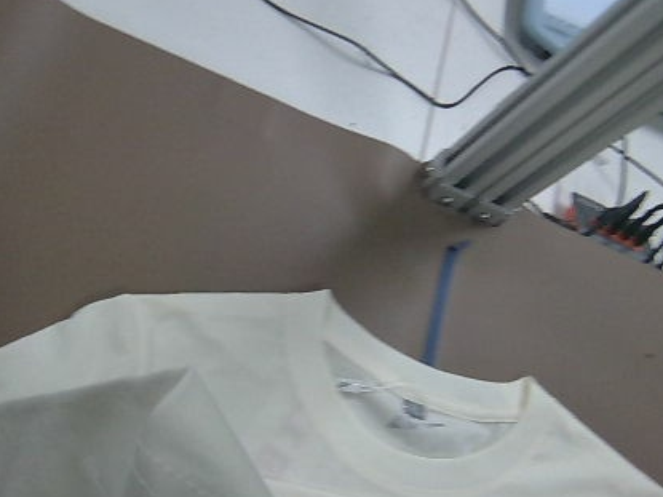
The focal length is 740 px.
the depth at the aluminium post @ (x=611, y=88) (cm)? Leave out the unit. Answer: 41.5
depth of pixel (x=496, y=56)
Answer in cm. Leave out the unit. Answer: 79.8
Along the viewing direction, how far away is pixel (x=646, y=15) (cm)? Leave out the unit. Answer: 37.5
